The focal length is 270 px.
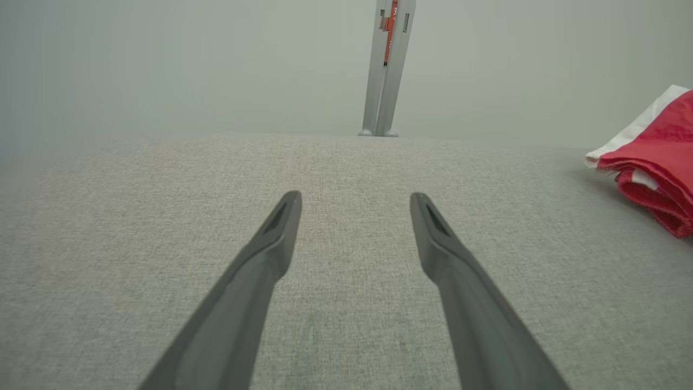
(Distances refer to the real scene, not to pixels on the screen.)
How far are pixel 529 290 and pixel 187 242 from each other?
0.763ft

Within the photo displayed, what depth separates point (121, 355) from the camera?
0.409ft

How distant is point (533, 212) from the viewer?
23.4 cm

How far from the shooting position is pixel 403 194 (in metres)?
0.24

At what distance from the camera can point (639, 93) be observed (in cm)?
68.8

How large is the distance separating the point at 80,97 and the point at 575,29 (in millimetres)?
1129

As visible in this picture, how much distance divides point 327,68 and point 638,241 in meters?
0.56

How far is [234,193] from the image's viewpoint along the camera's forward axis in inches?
8.93

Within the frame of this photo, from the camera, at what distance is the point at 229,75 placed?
56.9 cm

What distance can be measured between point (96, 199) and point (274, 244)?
233 millimetres

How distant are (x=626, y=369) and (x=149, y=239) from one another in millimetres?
304

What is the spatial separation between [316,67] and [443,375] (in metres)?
0.58

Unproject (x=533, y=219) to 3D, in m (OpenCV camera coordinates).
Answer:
(0.163, 0.030, 0.227)

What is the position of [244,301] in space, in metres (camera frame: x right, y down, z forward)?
(-0.025, 0.029, 0.065)

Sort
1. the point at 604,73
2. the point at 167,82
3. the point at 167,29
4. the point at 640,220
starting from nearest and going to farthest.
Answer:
the point at 640,220 → the point at 167,29 → the point at 167,82 → the point at 604,73

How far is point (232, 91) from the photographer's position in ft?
1.94

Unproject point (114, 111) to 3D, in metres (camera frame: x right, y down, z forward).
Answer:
(-0.533, -0.169, 0.585)

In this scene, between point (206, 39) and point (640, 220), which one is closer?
point (640, 220)

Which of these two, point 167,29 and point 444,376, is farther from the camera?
point 167,29

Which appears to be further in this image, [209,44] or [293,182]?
[209,44]

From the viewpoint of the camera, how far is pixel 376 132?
2.248 feet

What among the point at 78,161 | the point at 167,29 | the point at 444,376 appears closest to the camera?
the point at 444,376

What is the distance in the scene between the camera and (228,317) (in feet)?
0.20
